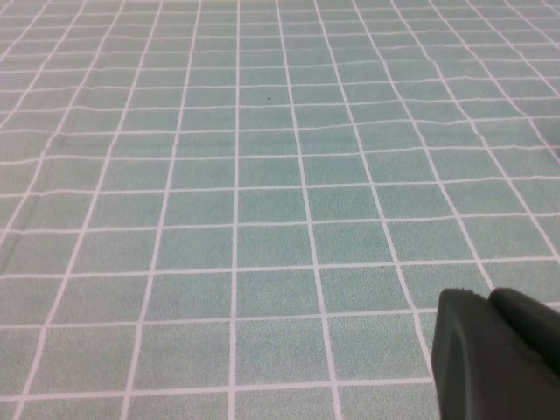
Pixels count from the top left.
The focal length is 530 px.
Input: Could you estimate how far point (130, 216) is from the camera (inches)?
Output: 13.3
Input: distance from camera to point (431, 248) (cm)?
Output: 31.8
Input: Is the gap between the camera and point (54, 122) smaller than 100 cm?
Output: yes
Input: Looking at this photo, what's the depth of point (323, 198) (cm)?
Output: 35.3
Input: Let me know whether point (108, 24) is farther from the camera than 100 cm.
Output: no
